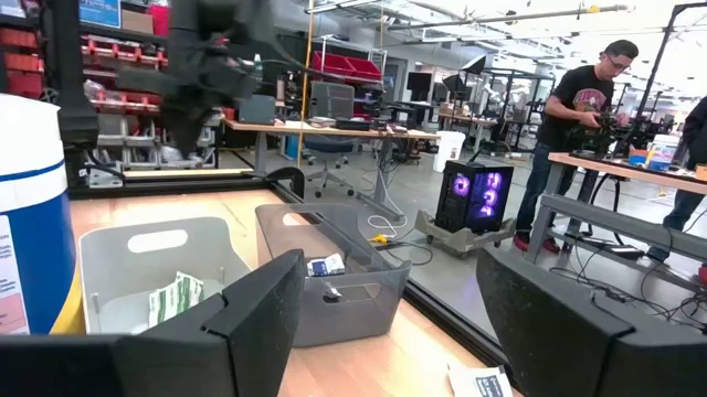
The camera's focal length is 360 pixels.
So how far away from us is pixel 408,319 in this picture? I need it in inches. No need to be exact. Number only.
16
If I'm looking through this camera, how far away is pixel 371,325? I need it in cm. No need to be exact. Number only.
37
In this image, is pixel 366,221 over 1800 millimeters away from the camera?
yes
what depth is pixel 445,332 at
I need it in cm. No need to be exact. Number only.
40
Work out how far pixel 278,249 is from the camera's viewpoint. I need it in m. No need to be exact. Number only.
0.49
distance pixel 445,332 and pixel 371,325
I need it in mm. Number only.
91
